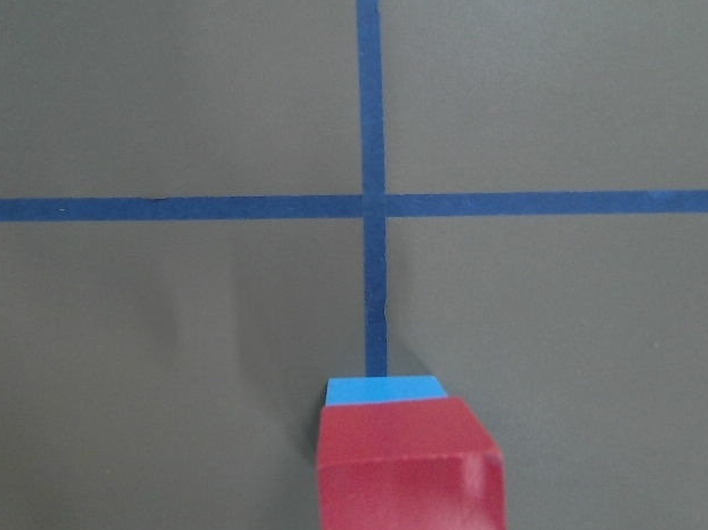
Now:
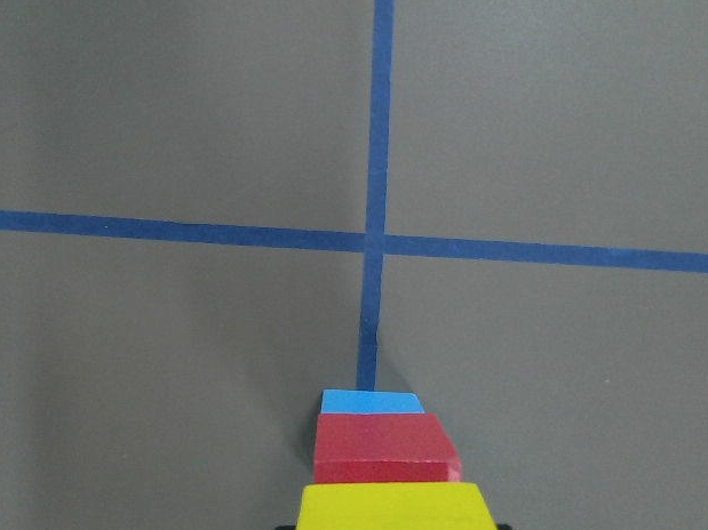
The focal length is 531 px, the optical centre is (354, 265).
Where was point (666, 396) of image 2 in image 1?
out of view
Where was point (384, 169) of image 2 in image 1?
[380, 117]
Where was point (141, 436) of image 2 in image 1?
[123, 448]
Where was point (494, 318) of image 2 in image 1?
[521, 282]
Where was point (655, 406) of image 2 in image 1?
out of view
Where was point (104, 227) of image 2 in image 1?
[59, 211]
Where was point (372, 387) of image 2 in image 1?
[384, 372]
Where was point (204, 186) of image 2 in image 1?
[170, 154]
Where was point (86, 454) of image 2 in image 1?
[62, 472]
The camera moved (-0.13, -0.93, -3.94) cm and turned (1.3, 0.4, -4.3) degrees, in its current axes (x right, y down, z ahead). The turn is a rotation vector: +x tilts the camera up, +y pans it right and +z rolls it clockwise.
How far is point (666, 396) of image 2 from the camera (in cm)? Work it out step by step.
Match in image 1: out of view, so can't triangulate
Depth by eye ~ 28.2 cm
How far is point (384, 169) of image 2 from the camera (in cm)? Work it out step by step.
Match in image 1: (380, 117)
Lens distortion: small
Without the rotation = (380, 117) rotated by (-1.3, -0.4, 4.3) degrees = (387, 132)
Shift in y = 132 - 169 = -37 px
Pixels from centre = 132 - 265 = -133 px
Depth = (focal length * move down - pixels from centre * move ahead) / shift = (531 * (-0.93) - (-133) * (-3.94)) / (-37) = (-493.83 - 524.02) / (-37) = -1017.85 / (-37) = 27.5 cm
